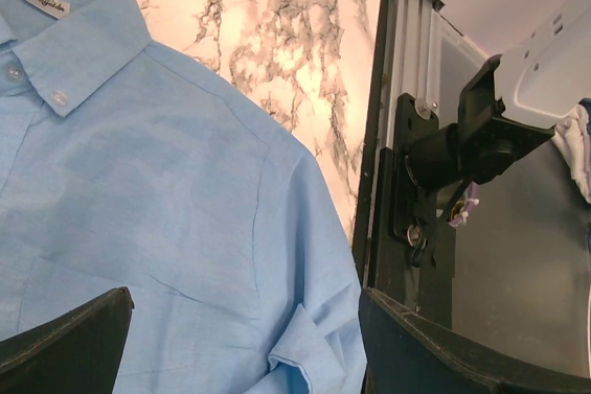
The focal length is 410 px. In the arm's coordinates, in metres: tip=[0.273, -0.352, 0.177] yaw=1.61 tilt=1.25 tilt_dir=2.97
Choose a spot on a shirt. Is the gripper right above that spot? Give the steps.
Shirt: at (95, 163)
Spot straight below the gripper: (135, 333)
Error right in the picture ≈ -0.039 m
Error up in the picture ≈ 0.110 m
Picture right, in the arm's axes = (cos(yaw), sin(yaw)) = (cos(1.61), sin(1.61)) = (-0.039, 0.999)
Picture up, in the arm's axes = (-sin(yaw), cos(yaw)) = (-0.999, -0.039)
Move = error right · picture right + error up · picture up = -0.039 · (-0.039, 0.999) + 0.110 · (-0.999, -0.039) = (-0.108, -0.043) m
Goal = tip + move = (0.273, -0.352) + (-0.108, -0.043) = (0.165, -0.395) m
Distance to move = √((-0.108)² + (-0.043)²) = 0.116 m
Lined up (within 0.02 m)? 0.116 ≥ 0.02, so no
